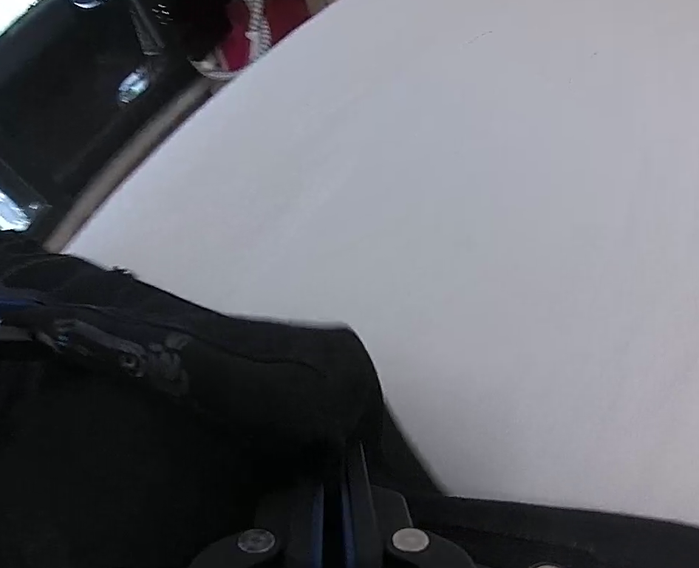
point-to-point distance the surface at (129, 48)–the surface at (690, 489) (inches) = 57
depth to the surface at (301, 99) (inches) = 12
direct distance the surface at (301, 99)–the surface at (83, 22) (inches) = 43
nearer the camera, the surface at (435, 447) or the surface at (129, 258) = surface at (435, 447)
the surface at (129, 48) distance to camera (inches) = 42
